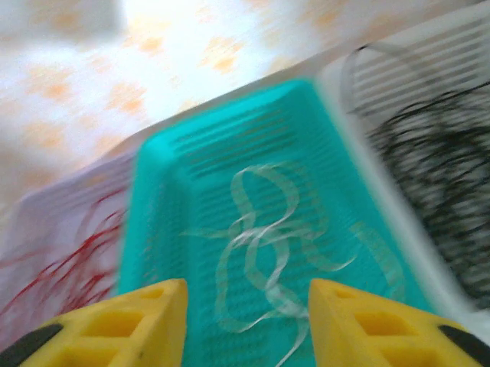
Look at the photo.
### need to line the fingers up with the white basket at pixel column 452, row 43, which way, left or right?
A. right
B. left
A.

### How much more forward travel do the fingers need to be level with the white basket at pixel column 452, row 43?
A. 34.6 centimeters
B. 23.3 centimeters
A.

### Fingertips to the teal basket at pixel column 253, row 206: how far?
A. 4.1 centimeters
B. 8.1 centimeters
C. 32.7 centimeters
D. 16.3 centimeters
C.

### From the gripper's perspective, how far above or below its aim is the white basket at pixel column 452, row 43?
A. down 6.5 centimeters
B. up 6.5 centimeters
B.

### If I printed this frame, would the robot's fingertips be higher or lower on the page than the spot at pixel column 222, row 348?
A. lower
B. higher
B.

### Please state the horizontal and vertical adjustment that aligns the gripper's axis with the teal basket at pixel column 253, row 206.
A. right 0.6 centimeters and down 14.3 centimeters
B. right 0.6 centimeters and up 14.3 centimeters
A.

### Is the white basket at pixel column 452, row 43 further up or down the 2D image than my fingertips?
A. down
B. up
B.

